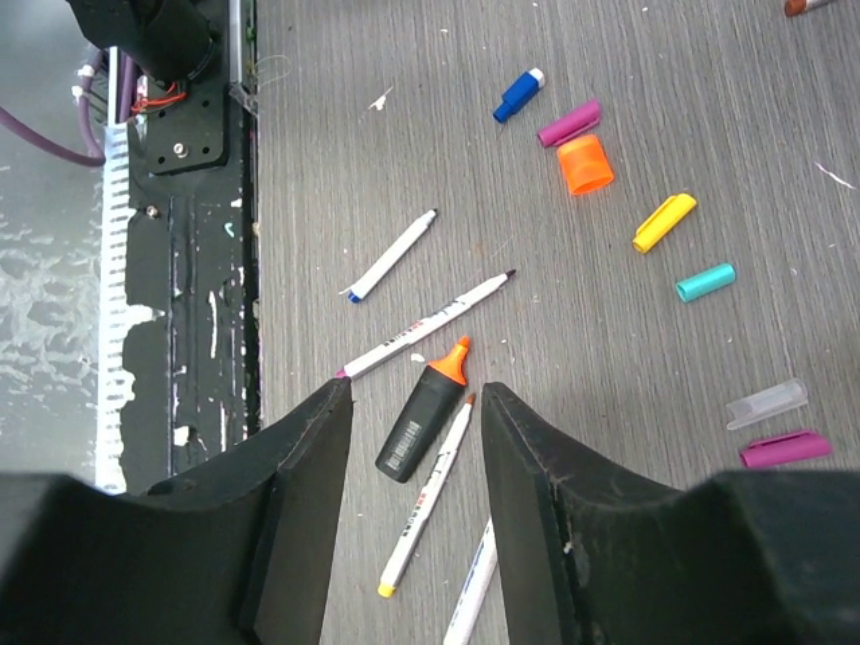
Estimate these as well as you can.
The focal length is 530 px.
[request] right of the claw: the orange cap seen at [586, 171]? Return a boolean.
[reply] True
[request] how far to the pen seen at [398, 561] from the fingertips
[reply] 21.8 cm
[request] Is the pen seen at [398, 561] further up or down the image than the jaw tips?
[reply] Down
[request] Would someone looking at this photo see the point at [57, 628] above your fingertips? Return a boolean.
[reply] False
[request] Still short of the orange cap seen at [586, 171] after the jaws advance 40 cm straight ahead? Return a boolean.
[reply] False
